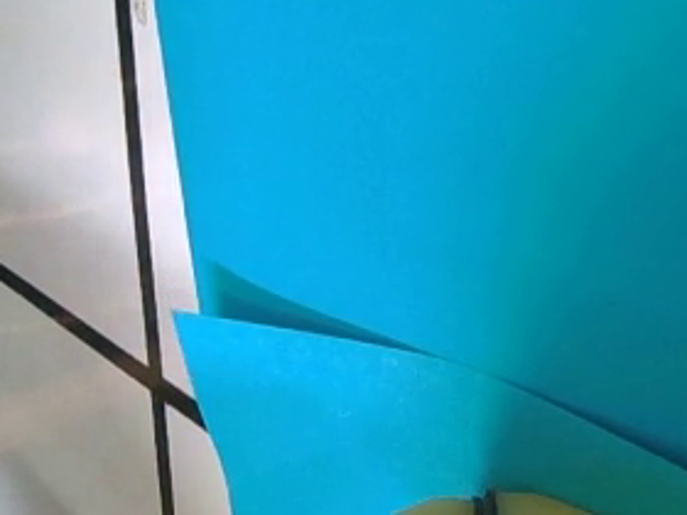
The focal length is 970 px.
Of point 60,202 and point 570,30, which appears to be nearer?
point 570,30

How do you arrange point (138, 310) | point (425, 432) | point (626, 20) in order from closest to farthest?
point (626, 20) → point (425, 432) → point (138, 310)

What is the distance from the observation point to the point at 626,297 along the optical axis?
0.250 ft

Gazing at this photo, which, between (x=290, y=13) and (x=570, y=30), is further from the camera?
(x=290, y=13)

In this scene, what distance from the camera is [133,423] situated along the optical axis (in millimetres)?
158

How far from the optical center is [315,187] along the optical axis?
10.4 cm

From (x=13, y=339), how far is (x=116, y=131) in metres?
0.07

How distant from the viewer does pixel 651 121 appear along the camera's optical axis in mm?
70

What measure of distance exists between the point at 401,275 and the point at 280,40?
0.03 metres

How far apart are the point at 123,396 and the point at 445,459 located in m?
0.07

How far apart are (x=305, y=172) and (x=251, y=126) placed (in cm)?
1.0

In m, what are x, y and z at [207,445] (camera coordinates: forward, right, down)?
(0.141, -0.019, 0.026)

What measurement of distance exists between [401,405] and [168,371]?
52 millimetres

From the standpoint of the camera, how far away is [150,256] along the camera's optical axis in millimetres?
138

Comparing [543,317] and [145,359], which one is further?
[145,359]

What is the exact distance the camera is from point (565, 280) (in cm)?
8.1

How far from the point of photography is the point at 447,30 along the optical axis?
8.4cm

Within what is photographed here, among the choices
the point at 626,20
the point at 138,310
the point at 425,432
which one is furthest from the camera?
the point at 138,310

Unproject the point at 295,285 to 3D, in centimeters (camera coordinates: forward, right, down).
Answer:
(11.1, -0.5, 0.3)

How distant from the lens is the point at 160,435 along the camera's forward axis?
0.496 ft

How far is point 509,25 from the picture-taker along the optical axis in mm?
78

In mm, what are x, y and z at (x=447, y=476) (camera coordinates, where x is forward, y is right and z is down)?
(99, 11, 22)

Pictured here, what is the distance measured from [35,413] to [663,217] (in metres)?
0.15
